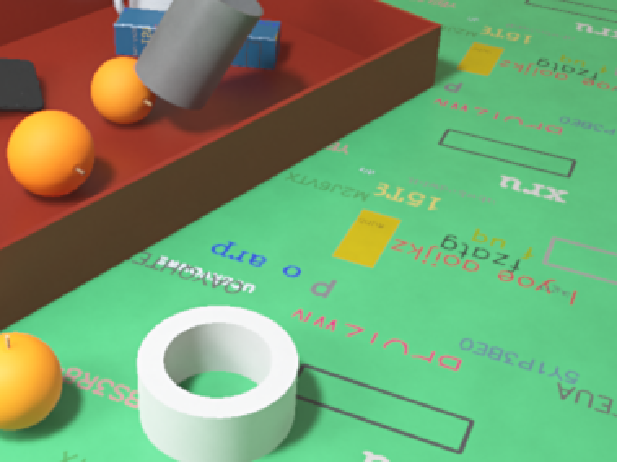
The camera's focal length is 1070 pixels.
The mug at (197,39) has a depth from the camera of 0.987 metres.
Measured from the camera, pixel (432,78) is 1.170 metres away.
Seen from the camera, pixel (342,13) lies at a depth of 1.216 metres.
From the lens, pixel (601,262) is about 0.938 metres away.
